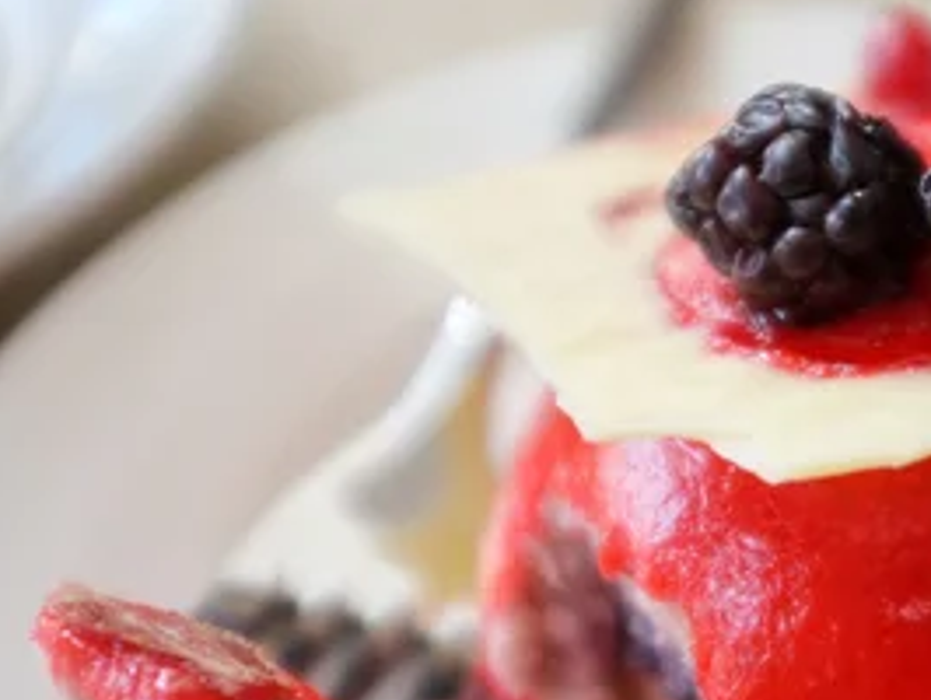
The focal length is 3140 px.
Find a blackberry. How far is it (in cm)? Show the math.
Pixel: (803, 204)
Edges: (687, 162), (922, 246)
Apparent size = sqrt((922 - 687)^2 + (246 - 162)^2) = 250 px
Actual size ≈ 1.9 cm
Distance from the camera = focal length * actual size / apparent size = 3140 * 1.9 / 250 = 23.9 cm
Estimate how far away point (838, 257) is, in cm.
24.4
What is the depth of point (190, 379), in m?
0.30
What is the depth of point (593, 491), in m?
0.27
